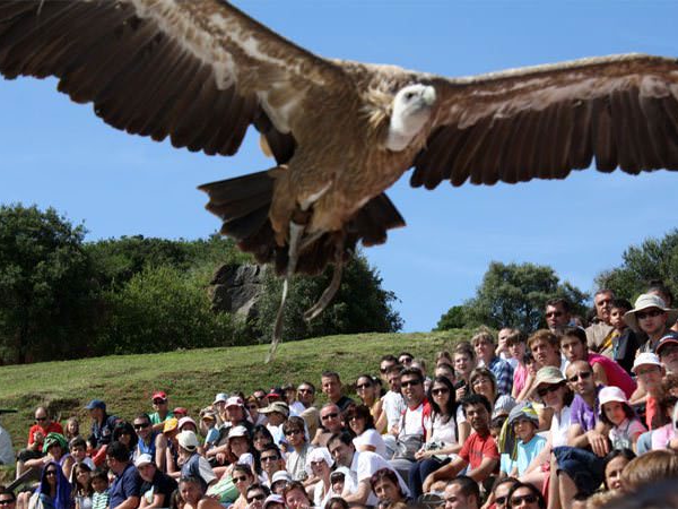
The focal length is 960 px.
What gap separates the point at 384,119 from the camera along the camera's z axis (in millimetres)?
5008

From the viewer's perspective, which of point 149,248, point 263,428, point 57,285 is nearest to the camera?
point 263,428

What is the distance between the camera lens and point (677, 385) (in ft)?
16.4

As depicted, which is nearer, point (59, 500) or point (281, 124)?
point (281, 124)

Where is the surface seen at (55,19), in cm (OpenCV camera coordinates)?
(-149, -123, 510)

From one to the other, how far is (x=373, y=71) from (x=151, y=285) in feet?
138

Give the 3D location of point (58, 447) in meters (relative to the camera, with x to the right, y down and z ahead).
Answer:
(-3.63, 2.49, 12.54)

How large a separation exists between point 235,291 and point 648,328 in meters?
38.8

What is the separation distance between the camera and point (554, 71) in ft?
19.4

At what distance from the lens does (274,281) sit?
36670 millimetres

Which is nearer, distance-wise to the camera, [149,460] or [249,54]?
[249,54]

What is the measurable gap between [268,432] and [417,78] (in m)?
4.87

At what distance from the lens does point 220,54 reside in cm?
538

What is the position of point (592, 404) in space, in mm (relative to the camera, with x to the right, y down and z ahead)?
(1588, 937, 6010)

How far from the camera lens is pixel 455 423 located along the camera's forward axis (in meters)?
7.56

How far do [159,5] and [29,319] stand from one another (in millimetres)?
36577

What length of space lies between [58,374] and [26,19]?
78.3ft

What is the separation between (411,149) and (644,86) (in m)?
2.00

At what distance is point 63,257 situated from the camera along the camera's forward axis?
134 feet

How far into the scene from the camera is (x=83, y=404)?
21534 mm

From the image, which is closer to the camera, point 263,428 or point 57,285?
point 263,428

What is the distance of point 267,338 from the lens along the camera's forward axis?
3930 centimetres

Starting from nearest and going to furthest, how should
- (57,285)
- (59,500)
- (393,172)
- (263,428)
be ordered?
(393,172) → (263,428) → (59,500) → (57,285)
